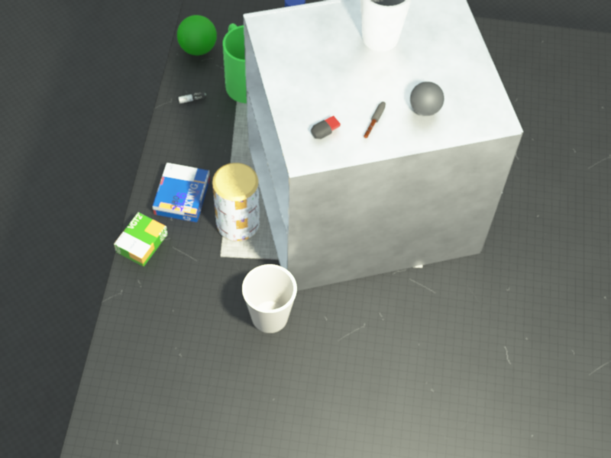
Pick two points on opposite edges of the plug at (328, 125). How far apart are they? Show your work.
Actual span ~ 3.8 cm
Endpoints: (312, 134), (338, 120)
Span in the image = sqrt((338 - 312)**2 + (134 - 120)**2) = 30 px
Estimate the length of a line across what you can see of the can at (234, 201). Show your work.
Actual span ~ 6.3 cm
Endpoints: (215, 202), (258, 201)
Span in the image = sqrt((258 - 215)**2 + (202 - 201)**2) = 43 px
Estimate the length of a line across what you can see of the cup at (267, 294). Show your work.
Actual span ~ 9.4 cm
Endpoints: (256, 327), (277, 266)
Span in the image = sqrt((277 - 256)**2 + (327 - 266)**2) = 65 px
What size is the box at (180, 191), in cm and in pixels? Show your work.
Actual span ~ 8.5 cm
Endpoints: (173, 218), (188, 167)
Span in the image = sqrt((188 - 173)**2 + (218 - 167)**2) = 53 px
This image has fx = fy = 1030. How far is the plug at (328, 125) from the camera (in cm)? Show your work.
Distance from the camera = focal length * actual span / span in the image = 1030 * 3.8 / 30 = 130.5 cm
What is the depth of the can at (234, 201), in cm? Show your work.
Distance from the camera = focal length * actual span / span in the image = 1030 * 6.3 / 43 = 150.9 cm
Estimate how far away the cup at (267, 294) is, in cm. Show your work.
Distance from the camera = focal length * actual span / span in the image = 1030 * 9.4 / 65 = 149.0 cm
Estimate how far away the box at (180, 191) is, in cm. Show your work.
Distance from the camera = focal length * actual span / span in the image = 1030 * 8.5 / 53 = 165.2 cm
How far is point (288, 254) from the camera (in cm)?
143.5
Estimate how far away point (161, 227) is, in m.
1.558
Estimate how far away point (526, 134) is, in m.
1.698
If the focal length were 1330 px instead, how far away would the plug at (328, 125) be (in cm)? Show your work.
Distance from the camera = focal length * actual span / span in the image = 1330 * 3.8 / 30 = 168.5 cm
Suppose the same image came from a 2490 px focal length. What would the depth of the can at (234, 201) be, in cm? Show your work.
Distance from the camera = focal length * actual span / span in the image = 2490 * 6.3 / 43 = 364.8 cm
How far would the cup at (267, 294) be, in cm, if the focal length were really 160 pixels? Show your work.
Distance from the camera = focal length * actual span / span in the image = 160 * 9.4 / 65 = 23.1 cm
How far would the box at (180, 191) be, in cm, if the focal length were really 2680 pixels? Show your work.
Distance from the camera = focal length * actual span / span in the image = 2680 * 8.5 / 53 = 429.8 cm
